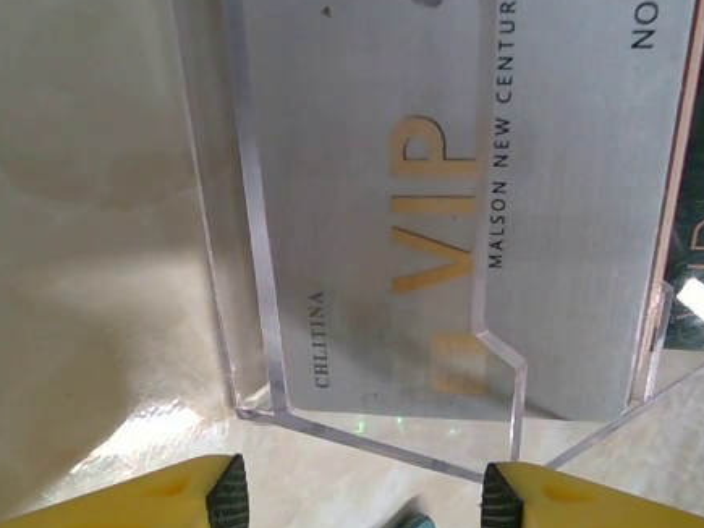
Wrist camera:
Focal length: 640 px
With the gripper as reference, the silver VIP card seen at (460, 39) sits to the right.
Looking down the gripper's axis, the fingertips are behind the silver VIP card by 1.6cm.
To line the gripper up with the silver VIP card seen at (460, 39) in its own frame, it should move 1.2cm right and 6.1cm up.
